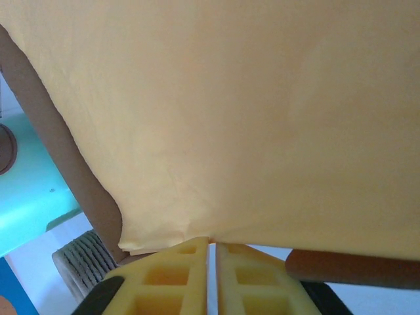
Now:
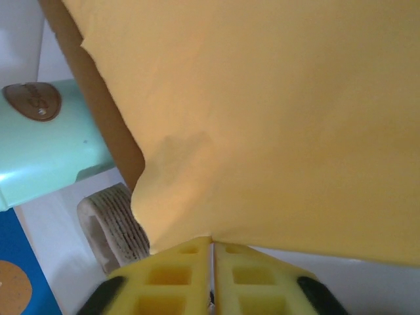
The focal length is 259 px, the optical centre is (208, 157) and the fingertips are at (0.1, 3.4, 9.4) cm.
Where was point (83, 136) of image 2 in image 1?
[49, 184]
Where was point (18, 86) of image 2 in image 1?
out of view
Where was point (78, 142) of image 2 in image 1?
[44, 191]
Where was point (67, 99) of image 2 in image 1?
[22, 142]
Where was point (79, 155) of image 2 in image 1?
[46, 204]
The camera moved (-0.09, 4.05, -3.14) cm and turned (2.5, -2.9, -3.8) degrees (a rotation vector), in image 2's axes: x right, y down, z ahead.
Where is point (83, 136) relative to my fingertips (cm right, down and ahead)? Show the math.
Match in image 1: (49, 184)
Lens distortion: small
Without the rotation = (49, 184) rotated by (-2.5, 2.9, 3.8) degrees = (64, 185)
Shift in y = 185 - 136 = 49 px
Pixels from centre = 185 - 157 = 28 px
Depth = (focal length · move down - pixels from centre · move ahead) / shift = (259 · 4.05 - 28 · (-3.14)) / 49 = (1048.95 - (-87.92)) / 49 = 1136.87 / 49 = 23.2 cm
Right of the camera ≈ -11.4 cm
Down from the camera ≈ -1.9 cm
From the fingertips = (right, down, depth) - fingertips = (-11.4, -1.9, 23.2) - (0.1, 3.4, 9.4) = (-11.5, -5.3, 13.8) cm
Between the fingers? no
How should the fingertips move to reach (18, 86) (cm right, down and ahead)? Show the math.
Match in image 1: out of view, so can't triangulate
Depth ≈ 22.3 cm
Right of the camera ≈ -16.6 cm
Down from the camera ≈ -6.2 cm
From the fingertips = (right, down, depth) - fingertips = (-16.6, -6.2, 22.3) - (0.1, 3.4, 9.4) = (-16.7, -9.6, 12.9) cm
Between the fingers? no
